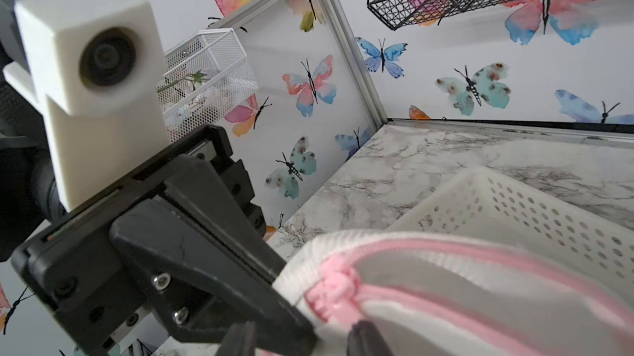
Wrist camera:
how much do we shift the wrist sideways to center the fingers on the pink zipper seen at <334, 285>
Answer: 0.012 m to the right
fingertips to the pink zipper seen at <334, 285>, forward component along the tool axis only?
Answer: ~0.010 m
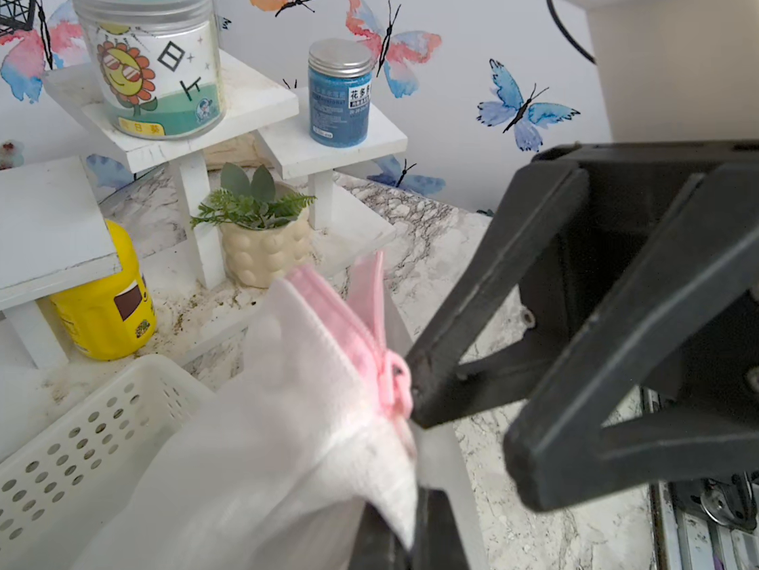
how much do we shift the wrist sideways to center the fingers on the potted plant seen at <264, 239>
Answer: 0.145 m to the left
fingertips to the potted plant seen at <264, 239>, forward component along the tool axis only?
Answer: ~0.375 m
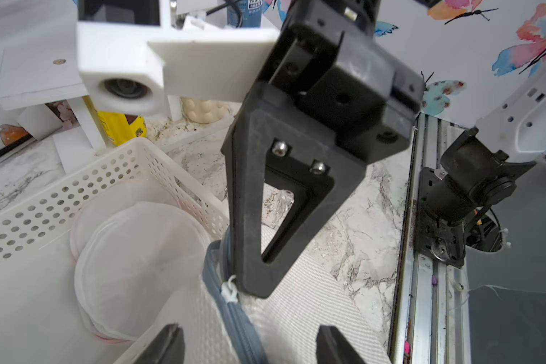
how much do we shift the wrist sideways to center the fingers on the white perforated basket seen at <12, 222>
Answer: 0.307 m to the left
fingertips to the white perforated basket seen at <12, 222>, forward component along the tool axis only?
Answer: ~0.205 m
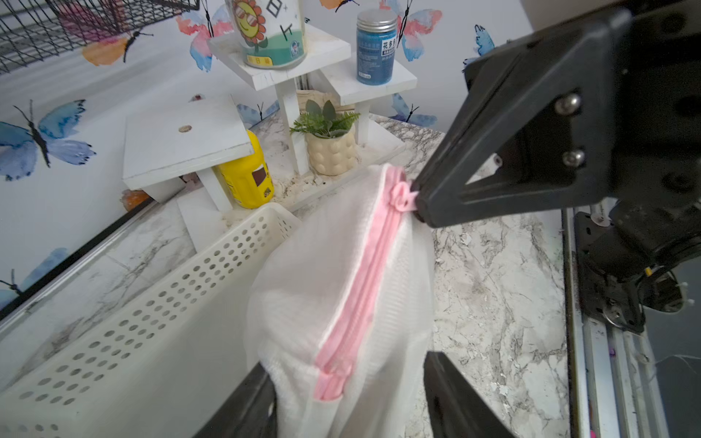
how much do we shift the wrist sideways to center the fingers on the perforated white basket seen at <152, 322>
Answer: 0.250 m to the left
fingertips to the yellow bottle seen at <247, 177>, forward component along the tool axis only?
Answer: ~0.322 m
